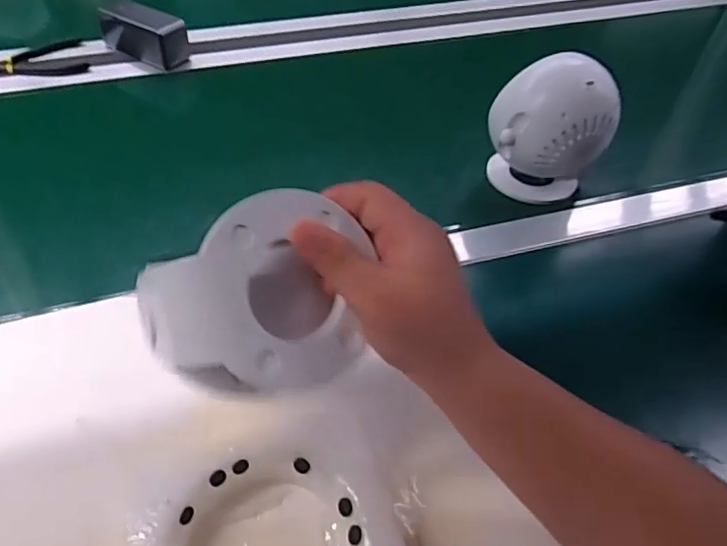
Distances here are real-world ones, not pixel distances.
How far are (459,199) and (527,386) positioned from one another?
0.368 meters

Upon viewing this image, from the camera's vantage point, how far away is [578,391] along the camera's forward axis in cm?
80.0

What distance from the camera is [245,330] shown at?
0.241m

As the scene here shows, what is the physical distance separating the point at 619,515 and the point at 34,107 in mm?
858

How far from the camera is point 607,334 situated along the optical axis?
0.770m

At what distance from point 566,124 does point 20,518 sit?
52.6cm

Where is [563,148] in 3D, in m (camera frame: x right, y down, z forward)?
(0.184, -0.116, 0.530)

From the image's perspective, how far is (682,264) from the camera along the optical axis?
688 millimetres

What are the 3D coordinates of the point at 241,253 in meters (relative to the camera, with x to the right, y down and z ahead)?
(-0.054, -0.009, 0.238)

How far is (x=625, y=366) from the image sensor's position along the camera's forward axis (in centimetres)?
75.2

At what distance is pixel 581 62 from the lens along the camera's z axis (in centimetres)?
52.9

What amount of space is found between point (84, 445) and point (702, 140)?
1273 mm

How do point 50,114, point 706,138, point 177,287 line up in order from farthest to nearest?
point 706,138
point 50,114
point 177,287

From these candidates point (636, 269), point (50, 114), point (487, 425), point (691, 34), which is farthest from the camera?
point (691, 34)

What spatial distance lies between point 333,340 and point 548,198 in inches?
16.34

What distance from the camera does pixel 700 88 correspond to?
1255 millimetres

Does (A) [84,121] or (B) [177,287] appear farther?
(A) [84,121]

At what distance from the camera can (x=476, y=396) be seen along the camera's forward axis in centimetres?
29.6

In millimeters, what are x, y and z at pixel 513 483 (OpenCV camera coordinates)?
(80, 114, 303)

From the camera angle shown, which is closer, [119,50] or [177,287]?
[177,287]

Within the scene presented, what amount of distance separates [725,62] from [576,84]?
2.985 ft

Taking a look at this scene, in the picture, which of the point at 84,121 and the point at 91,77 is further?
the point at 84,121

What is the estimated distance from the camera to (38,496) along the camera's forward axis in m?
0.330
